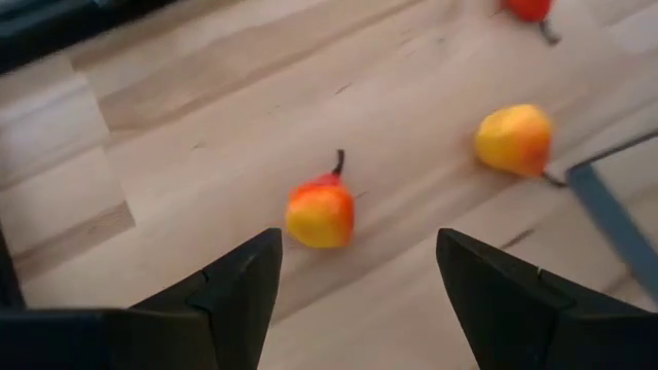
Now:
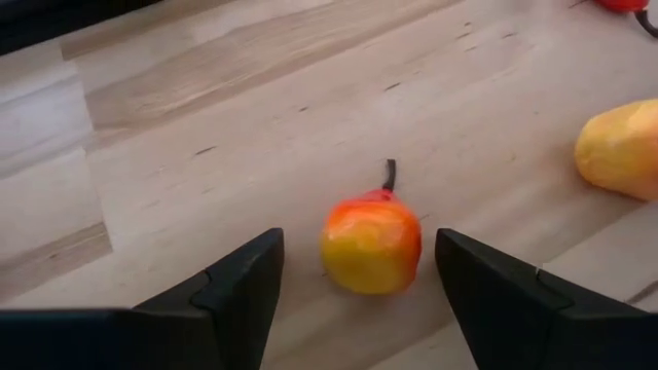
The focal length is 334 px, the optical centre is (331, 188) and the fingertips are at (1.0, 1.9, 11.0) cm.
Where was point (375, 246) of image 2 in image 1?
[323, 216]
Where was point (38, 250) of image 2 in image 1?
[79, 226]
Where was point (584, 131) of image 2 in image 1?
[481, 126]
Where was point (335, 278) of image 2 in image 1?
[299, 237]
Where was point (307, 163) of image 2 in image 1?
[279, 153]
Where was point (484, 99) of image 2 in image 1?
[415, 97]
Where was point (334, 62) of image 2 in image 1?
[298, 68]
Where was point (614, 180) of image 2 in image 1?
[496, 163]
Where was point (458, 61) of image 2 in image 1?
[398, 64]
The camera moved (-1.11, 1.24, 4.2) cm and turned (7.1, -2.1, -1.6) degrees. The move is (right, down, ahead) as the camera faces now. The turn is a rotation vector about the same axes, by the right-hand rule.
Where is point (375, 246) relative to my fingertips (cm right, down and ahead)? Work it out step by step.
Match in image 1: (323, 216)
Lens distortion: small
Without the rotation = (323, 216) rotated by (-7.1, 2.1, 1.6) degrees = (334, 258)
Disparity in x = 334 - 375 = -41 px
Pixels from centre = 334 - 331 = 3 px
Depth = (focal length * move right - pixels from centre * move ahead) / disparity = (334 * (-1.11) - 3 * 4.2) / (-41) = (-370.74 - 12.6) / (-41) = -383.34 / (-41) = 9.3 cm
Right of the camera = (x - centre x) * depth / focal length = (375 - 331) * 9.3 / 334 = 1.2 cm
Down from the camera = (y - centre y) * depth / focal length = (246 - 188) * 9.3 / 334 = 1.6 cm
From the fingertips = (right, down, depth) - fingertips = (1.2, 1.6, 9.3) - (1.0, 1.9, 11.0) = (0.2, -0.3, -1.7) cm
Would closing now pinch that exact spot? yes
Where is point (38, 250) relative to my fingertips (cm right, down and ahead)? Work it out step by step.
Match in image 1: (79, 226)
Lens distortion: small
Without the rotation = (79, 226) rotated by (-7.1, 2.1, 1.6) degrees = (91, 260)
Disparity in x = 91 - 38 = 53 px
Pixels from centre = 91 - 331 = -240 px
Depth = (focal length * move right - pixels from centre * move ahead) / disparity = (334 * (-1.11) - (-240) * 4.2) / 53 = (-370.74 - (-1008)) / 53 = 637.26 / 53 = 12.0 cm
Right of the camera: about -10.7 cm
Down from the camera: about 2.3 cm
From the fingertips = (right, down, depth) - fingertips = (-10.7, 2.3, 12.0) - (1.0, 1.9, 11.0) = (-11.7, 0.4, 1.0) cm
Would closing now pinch that exact spot? no
